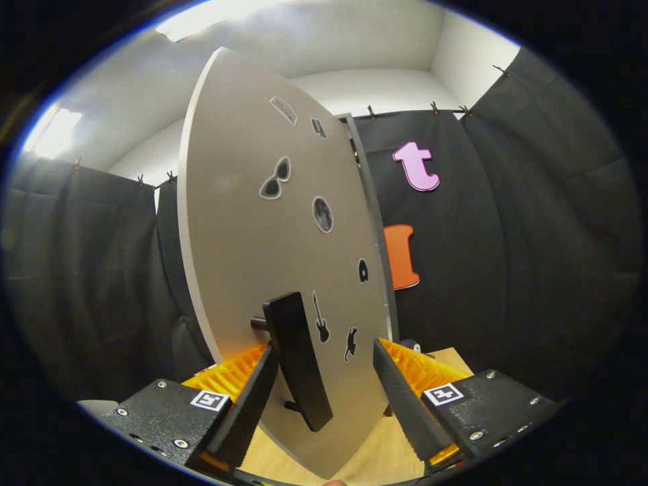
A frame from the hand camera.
| the surface at (x=171, y=214) depth from viewpoint | 1058mm. |
| the surface at (x=406, y=215) depth from viewpoint | 851mm. |
| the surface at (x=401, y=162) depth from viewpoint | 858mm. |
| the surface at (x=490, y=308) depth from viewpoint | 729mm. |
| the surface at (x=158, y=289) depth from viewpoint | 932mm. |
| the surface at (x=484, y=251) depth from viewpoint | 758mm. |
